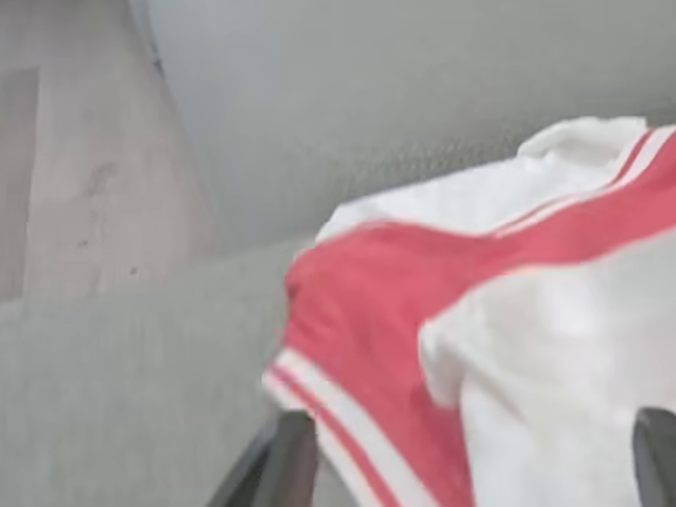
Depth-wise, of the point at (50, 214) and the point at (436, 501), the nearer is the point at (436, 501).
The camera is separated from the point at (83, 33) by 243.3 cm.
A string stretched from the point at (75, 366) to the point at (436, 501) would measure 13.3 cm.
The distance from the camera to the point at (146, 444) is 20.6 cm.
